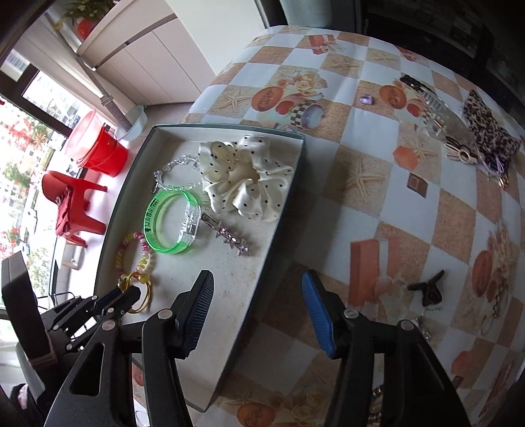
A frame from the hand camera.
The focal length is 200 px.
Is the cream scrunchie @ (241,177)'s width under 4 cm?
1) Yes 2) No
2)

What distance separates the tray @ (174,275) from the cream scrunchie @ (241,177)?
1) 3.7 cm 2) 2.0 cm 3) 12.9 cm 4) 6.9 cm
3)

